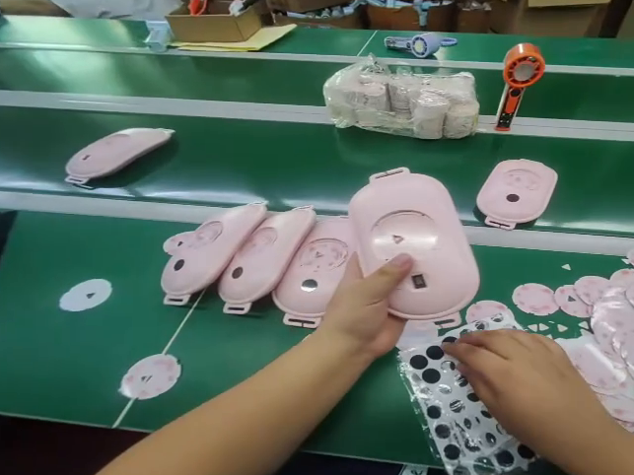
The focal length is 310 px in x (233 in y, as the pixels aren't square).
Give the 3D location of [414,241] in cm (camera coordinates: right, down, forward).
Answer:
(7.8, 0.4, 24.2)

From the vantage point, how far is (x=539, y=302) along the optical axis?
11.08 inches

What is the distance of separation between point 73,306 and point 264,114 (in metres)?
0.53

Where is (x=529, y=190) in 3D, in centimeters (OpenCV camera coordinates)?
(28.7, -8.9, 37.4)

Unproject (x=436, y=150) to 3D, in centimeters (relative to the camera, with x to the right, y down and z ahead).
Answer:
(22.7, -22.2, 57.8)

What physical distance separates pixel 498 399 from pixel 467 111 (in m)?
0.55

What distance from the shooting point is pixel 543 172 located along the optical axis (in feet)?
1.29

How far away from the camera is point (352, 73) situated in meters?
0.56

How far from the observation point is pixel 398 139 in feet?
1.95

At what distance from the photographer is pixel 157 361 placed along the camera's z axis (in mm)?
360

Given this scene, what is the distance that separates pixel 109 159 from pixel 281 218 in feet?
1.25

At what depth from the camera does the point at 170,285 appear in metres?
0.41

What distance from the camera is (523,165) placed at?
1.339 ft

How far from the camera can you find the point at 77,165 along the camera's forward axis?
2.106ft

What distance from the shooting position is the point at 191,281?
1.282 ft

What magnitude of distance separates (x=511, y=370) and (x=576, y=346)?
0.13 metres
